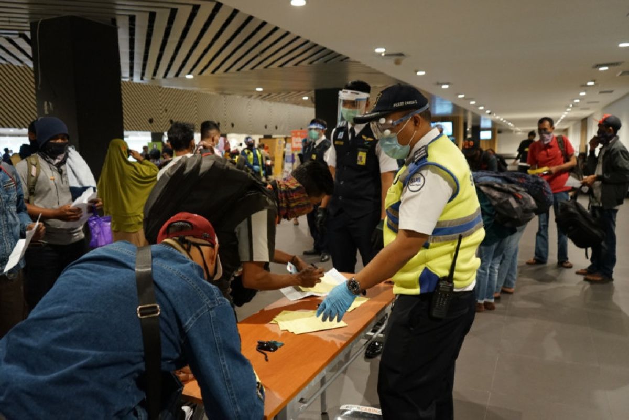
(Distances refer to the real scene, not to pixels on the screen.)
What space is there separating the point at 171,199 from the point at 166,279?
685 millimetres

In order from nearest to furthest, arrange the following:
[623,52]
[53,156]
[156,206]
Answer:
1. [156,206]
2. [53,156]
3. [623,52]

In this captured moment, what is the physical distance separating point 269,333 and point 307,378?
0.41m

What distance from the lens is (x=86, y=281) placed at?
981 millimetres

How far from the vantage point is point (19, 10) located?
5.39m

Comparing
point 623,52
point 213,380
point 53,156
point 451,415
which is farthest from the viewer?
point 623,52

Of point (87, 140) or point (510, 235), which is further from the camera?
point (87, 140)

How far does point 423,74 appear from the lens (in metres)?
9.04

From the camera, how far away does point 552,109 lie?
16.8 meters

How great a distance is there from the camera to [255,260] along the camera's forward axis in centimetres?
182

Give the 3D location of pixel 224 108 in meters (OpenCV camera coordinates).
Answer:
(-3.51, -3.94, 18.30)

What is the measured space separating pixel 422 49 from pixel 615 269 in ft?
12.2

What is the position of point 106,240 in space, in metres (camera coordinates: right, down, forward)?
(-1.66, 0.24, 3.74)

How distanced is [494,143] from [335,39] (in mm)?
31152

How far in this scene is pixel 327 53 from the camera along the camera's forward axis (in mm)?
8406

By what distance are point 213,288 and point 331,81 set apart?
11.0 m

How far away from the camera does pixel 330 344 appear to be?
173 cm

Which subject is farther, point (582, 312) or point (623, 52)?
point (623, 52)

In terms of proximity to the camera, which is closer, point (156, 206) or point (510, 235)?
point (156, 206)

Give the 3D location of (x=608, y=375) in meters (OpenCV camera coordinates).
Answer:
(1.93, 1.09, 3.08)

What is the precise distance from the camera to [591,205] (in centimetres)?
508

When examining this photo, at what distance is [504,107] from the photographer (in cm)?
1584

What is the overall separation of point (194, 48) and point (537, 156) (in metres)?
5.89
